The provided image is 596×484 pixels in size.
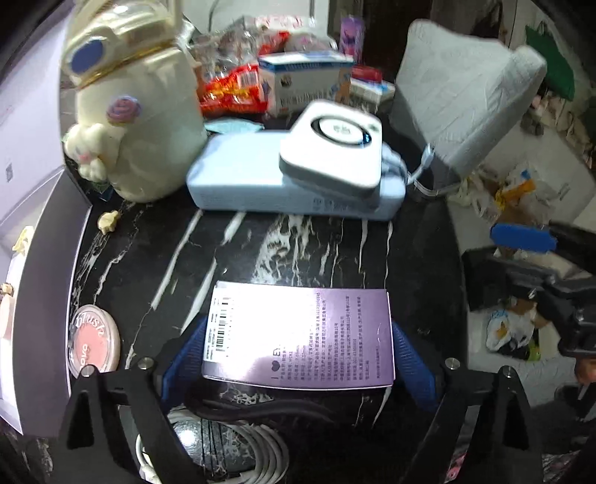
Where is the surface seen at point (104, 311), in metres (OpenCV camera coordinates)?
(-0.126, 0.039, 0.107)

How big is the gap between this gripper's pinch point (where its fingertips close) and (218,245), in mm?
66

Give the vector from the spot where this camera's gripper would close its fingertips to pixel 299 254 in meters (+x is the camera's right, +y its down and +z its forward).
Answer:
(0.002, -0.034, 0.012)

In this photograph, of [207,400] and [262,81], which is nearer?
[207,400]

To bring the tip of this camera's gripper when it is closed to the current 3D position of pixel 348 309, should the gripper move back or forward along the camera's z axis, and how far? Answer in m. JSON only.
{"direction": "back", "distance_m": 0.024}

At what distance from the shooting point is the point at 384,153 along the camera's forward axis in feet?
0.44

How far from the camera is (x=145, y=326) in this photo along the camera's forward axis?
0.11 metres

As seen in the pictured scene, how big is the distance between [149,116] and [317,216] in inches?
5.20

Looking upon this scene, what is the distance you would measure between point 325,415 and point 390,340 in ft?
0.17

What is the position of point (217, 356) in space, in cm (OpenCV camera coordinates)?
(-3.6, 4.8, 9.3)

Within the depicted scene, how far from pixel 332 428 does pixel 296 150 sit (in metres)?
0.15

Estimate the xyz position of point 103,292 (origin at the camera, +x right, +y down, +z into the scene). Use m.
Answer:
(-0.142, 0.030, 0.122)

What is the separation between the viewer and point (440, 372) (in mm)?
63

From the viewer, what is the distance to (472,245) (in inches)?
6.01

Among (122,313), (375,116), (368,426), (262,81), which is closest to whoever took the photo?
(368,426)

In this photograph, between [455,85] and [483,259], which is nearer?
[483,259]

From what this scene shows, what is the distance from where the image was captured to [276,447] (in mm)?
83

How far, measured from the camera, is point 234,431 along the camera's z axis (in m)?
0.09

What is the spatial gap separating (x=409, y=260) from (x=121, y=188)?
0.22 meters

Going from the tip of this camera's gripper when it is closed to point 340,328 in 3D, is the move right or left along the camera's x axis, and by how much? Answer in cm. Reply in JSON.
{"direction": "right", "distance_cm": 2.1}

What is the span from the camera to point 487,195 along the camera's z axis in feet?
3.80

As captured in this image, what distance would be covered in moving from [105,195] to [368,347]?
0.26 m

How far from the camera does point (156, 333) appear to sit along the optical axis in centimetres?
11.2

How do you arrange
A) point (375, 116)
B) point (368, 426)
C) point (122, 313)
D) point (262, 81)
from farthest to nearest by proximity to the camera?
point (375, 116) > point (262, 81) > point (122, 313) > point (368, 426)

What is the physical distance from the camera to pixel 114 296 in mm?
121

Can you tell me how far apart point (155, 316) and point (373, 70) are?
0.46 meters

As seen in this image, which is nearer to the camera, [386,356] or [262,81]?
[386,356]
